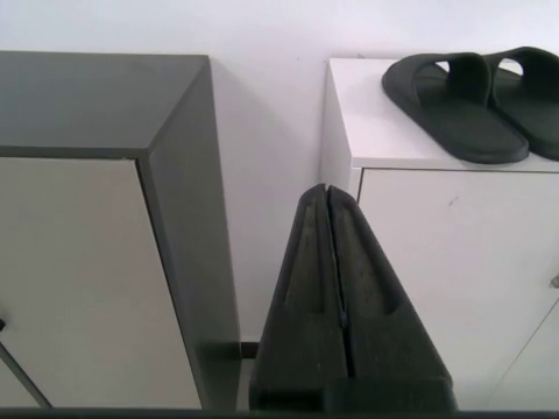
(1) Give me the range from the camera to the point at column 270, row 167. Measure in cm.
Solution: About 76.0 cm from the camera.
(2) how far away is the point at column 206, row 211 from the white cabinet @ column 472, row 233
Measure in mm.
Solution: Estimated: 406 mm.
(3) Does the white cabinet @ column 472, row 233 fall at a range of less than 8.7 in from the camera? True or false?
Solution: false
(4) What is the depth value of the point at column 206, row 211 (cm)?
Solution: Its depth is about 64.2 cm.
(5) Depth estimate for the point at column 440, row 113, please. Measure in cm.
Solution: Roughly 40.6 cm.
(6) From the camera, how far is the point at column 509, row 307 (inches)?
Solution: Looks like 19.7 in.
